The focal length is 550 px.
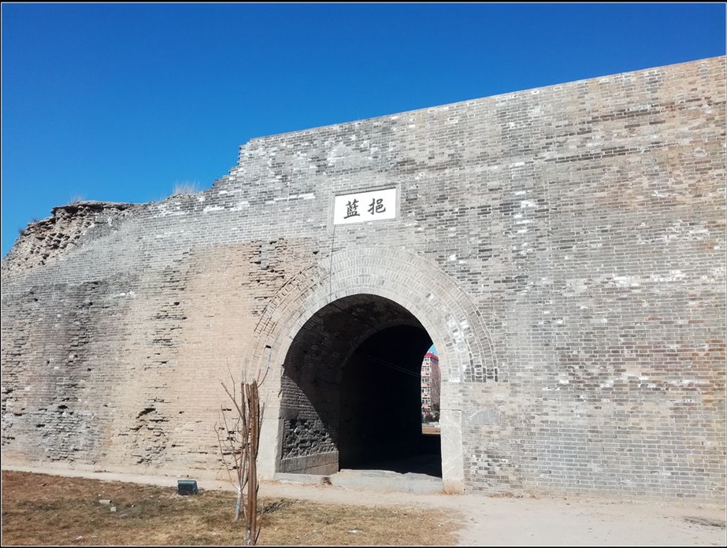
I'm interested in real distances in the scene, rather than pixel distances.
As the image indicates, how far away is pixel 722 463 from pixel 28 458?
12.6m

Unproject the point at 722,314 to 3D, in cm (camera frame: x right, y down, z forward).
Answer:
(525, 59, 798)

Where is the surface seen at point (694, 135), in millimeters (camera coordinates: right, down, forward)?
(5369, -2244, 8865)

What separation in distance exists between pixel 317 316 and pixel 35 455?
669 centimetres

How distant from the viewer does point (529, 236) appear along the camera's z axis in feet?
30.4

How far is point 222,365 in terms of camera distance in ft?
34.6

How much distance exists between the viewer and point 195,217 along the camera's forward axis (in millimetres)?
11832

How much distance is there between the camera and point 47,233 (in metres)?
13.6

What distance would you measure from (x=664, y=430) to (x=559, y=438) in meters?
1.44

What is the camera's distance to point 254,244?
11127 millimetres

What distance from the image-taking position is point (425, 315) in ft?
31.2

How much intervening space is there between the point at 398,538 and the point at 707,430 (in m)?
4.92

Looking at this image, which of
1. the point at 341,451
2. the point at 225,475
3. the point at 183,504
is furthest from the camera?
the point at 341,451

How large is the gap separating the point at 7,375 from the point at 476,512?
1068cm

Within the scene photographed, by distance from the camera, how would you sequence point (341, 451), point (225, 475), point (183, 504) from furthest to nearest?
point (341, 451), point (225, 475), point (183, 504)

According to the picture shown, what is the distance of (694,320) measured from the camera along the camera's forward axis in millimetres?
8090

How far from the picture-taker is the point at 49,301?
12.5 meters

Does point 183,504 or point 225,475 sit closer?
point 183,504

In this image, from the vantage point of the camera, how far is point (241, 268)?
11049mm

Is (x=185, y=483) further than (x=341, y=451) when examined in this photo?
No

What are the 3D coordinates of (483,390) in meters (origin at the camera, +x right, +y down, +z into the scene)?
(1.94, 1.88, 8.83)

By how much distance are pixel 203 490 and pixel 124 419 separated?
3.14 metres

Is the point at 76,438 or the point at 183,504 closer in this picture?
the point at 183,504
